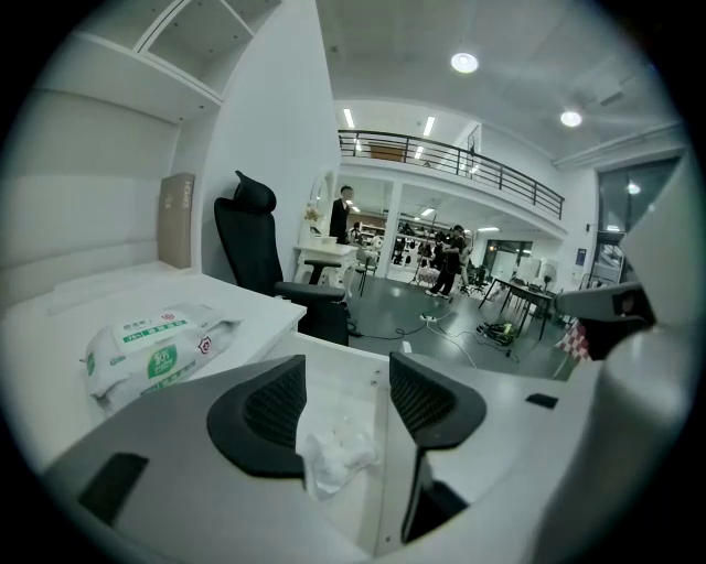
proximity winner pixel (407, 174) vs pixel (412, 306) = pixel (412, 306)
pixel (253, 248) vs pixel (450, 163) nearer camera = pixel (253, 248)
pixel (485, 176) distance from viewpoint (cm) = 303
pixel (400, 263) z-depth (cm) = 408
